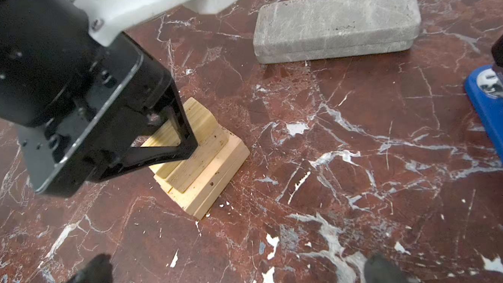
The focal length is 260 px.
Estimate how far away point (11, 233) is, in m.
0.299
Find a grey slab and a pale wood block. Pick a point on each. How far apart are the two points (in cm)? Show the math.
Grey slab: at (364, 20), depth ≈ 25.0 cm
Pale wood block: at (190, 167), depth ≈ 21.2 cm
Gap in the image plane ≈ 20.8 cm
Depth gap = 25.0 - 21.2 = 3.8 cm
Straight-line distance = sqrt(gap in the image plane^2 + depth gap^2) = sqrt(20.8^2 + 3.8^2) = 21.1 cm
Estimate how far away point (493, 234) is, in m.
0.165
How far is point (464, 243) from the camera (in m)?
0.168
